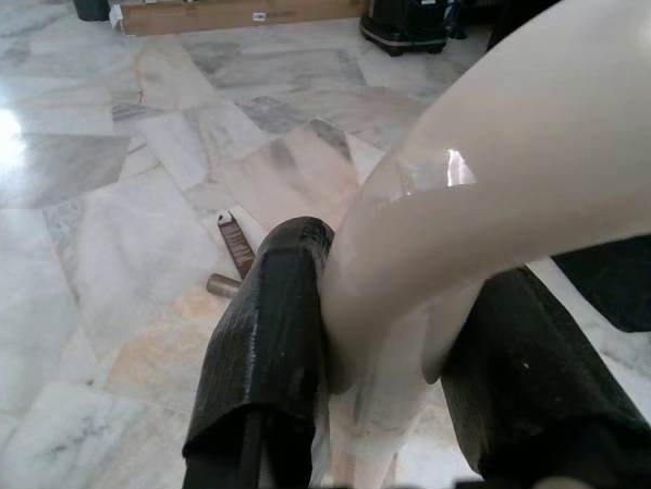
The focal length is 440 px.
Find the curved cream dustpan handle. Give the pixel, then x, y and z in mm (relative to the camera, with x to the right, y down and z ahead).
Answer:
(495, 191), at (32, -10, 84)

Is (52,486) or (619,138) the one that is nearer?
(619,138)

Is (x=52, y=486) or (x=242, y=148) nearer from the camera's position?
(x=52, y=486)

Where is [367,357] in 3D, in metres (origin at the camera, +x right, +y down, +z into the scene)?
(0.007, 0.019, 0.073)

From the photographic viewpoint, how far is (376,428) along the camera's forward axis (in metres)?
0.099

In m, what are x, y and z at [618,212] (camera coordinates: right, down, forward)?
(0.051, -0.006, 0.078)

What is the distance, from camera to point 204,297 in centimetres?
91.7

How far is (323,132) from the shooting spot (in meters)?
1.347

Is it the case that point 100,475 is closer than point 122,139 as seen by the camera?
Yes

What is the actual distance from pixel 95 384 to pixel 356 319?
0.865 m

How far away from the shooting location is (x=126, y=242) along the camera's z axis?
1.005m

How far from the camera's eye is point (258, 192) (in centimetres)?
115.0

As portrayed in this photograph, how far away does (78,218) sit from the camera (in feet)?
3.432

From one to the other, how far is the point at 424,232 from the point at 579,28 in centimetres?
4.5

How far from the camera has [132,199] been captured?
1.096 m

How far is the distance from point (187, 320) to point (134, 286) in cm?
14.8

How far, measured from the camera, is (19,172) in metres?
1.141

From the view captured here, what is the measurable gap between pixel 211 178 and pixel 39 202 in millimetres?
416
